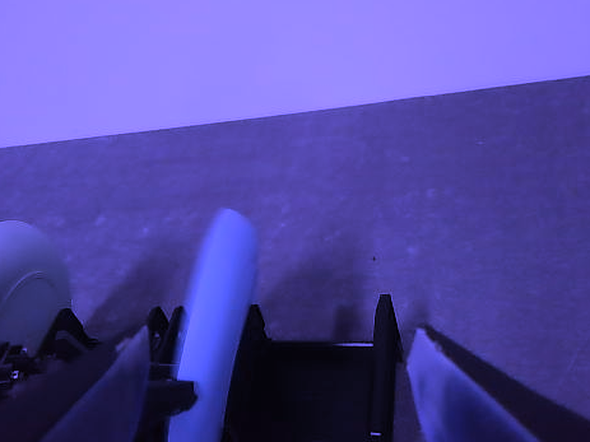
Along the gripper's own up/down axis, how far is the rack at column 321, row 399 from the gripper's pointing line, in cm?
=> down by 23.8 centimetres
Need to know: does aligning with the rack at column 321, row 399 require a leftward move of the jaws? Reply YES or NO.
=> NO
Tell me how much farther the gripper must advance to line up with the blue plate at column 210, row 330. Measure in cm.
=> 18.4 centimetres
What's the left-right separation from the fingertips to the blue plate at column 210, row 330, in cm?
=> left by 4.2 centimetres
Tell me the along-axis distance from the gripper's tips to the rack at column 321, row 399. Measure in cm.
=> 28.1 centimetres
